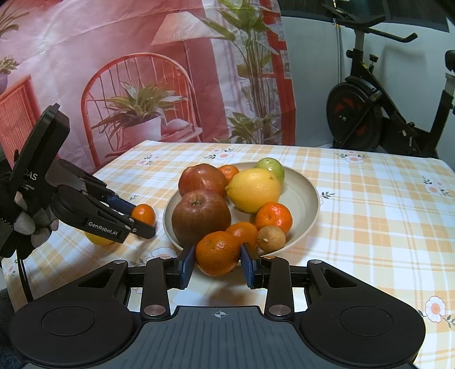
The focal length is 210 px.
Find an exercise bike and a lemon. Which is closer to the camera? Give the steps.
Exercise bike: at (357, 101), depth ≈ 91.8 cm
Lemon: at (253, 187), depth ≈ 23.5 cm
Depths: 23.5 < 91.8
Answer: lemon
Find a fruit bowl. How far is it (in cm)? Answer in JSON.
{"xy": [299, 196], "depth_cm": 27.1}
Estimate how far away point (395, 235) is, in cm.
18.1
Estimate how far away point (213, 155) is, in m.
0.454
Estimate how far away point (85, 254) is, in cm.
26.4
